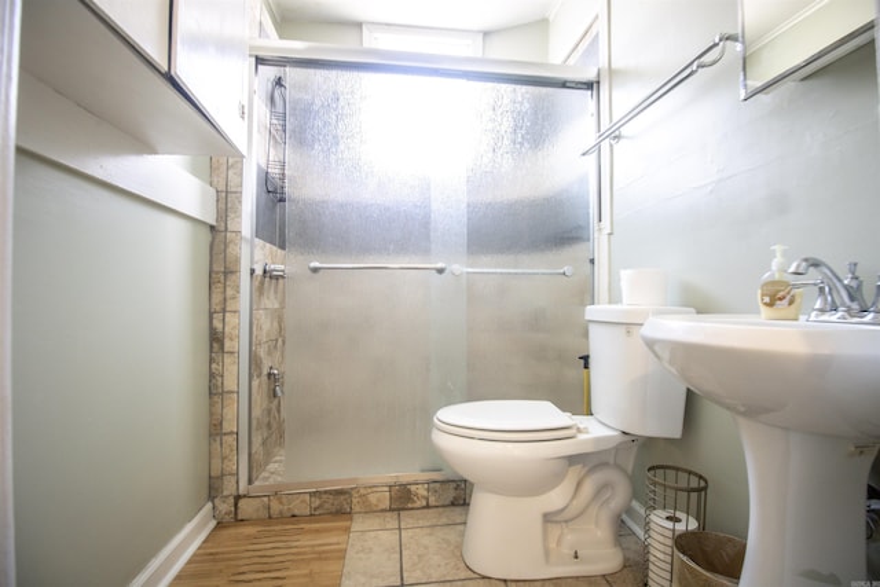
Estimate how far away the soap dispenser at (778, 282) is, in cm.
76.6
